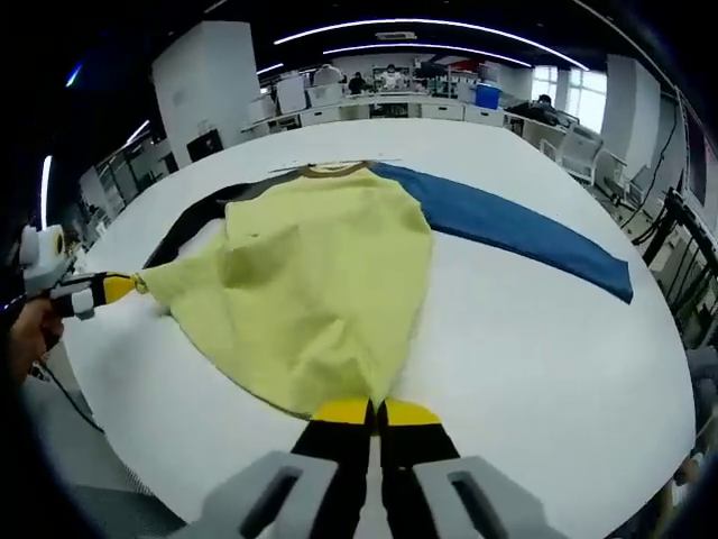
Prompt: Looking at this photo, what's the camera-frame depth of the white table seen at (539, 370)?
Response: around 0.134 meters

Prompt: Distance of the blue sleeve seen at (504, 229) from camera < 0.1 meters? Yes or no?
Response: no

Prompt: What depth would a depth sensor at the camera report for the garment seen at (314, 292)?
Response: around 0.167 meters

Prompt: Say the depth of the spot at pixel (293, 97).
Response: around 1.648 meters

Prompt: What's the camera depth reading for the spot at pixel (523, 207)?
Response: around 0.274 meters

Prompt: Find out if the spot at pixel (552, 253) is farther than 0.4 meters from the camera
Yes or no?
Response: no

